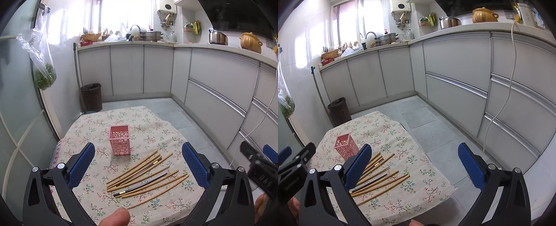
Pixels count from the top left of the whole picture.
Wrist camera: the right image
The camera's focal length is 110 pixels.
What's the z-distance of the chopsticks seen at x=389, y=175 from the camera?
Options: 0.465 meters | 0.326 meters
0.326 meters
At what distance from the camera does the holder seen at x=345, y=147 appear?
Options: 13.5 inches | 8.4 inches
13.5 inches
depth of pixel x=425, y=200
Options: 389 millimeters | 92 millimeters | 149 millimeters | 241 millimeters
241 millimeters
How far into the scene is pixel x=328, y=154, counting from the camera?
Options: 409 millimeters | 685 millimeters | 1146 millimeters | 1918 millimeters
409 millimeters
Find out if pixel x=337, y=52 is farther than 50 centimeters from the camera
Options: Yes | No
Yes
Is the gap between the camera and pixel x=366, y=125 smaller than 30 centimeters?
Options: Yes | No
No
